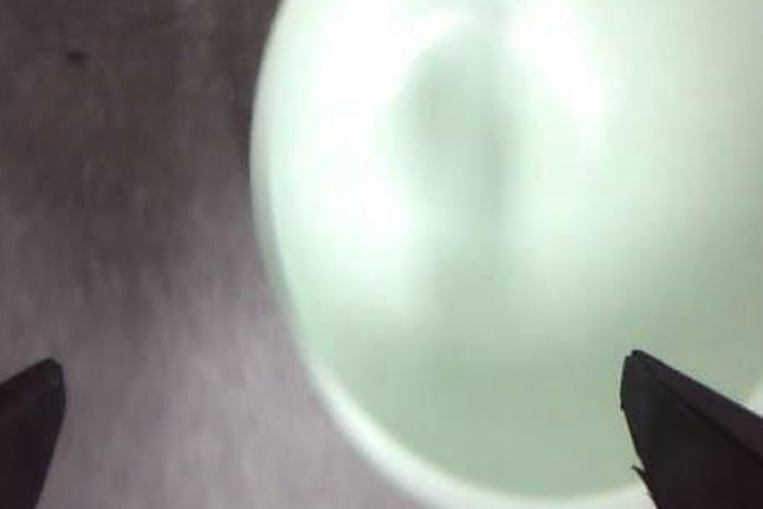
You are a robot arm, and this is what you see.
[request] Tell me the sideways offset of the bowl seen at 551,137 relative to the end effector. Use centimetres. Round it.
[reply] right 6 centimetres
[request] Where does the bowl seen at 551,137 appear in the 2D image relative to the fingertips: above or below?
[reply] above
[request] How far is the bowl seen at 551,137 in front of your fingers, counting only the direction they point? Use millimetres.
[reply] 99 millimetres
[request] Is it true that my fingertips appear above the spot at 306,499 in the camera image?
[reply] yes
